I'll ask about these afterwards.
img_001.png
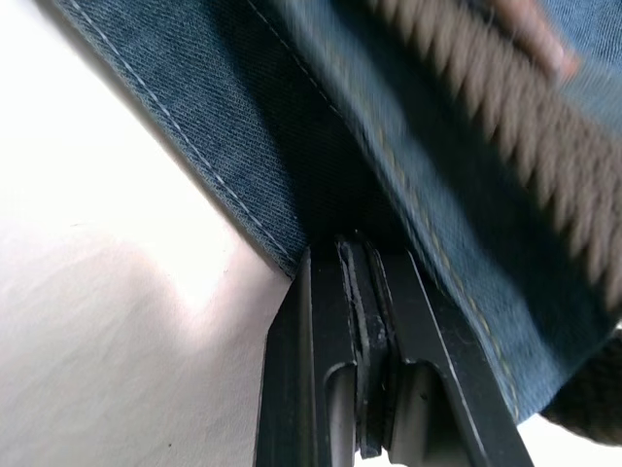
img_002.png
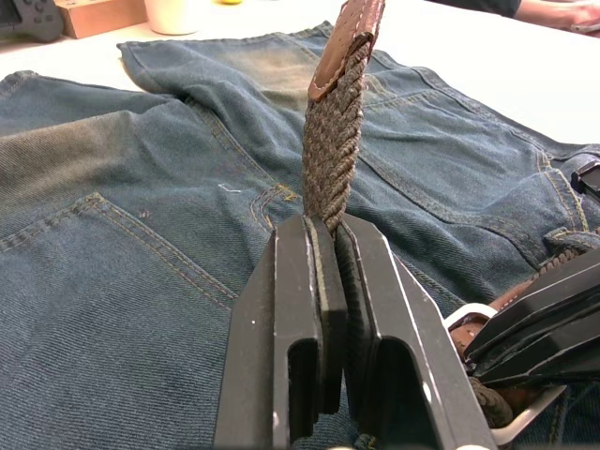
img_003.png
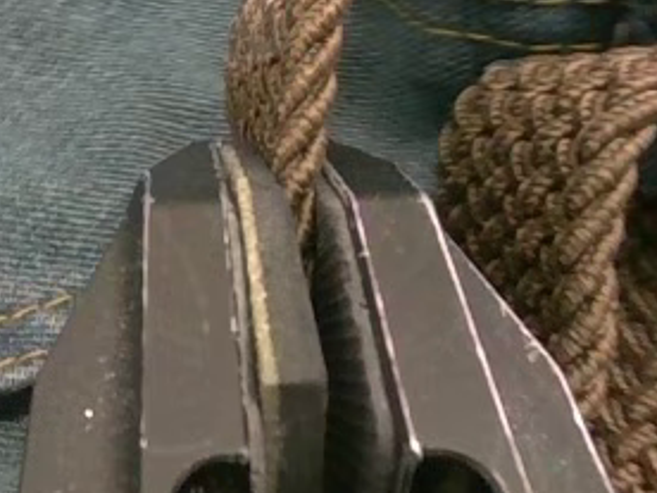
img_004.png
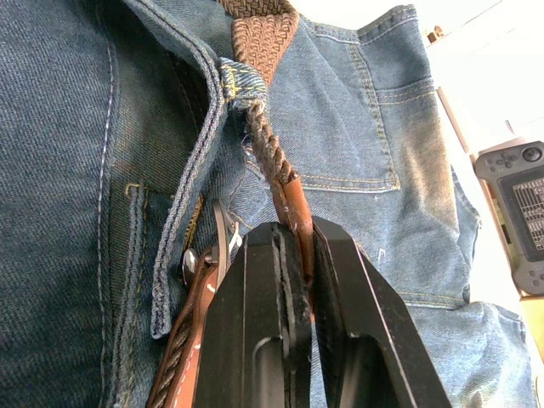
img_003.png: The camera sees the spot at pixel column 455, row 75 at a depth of 4.8in.
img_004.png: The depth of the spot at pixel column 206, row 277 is 4.2in.
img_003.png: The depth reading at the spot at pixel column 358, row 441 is 2.5in.
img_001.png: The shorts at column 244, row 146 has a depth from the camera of 3.4in.
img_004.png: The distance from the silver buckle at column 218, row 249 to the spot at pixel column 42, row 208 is 2.2in.
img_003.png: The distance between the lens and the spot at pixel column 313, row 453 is 2.5in.
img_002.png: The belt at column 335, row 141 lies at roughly 3.6in from the camera.
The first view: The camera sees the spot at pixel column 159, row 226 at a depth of 3.4in.
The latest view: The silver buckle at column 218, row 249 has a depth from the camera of 4.4in.
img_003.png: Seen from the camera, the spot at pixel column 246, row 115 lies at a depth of 3.3in.
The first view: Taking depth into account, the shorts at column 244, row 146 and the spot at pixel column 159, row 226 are 1.0in apart.
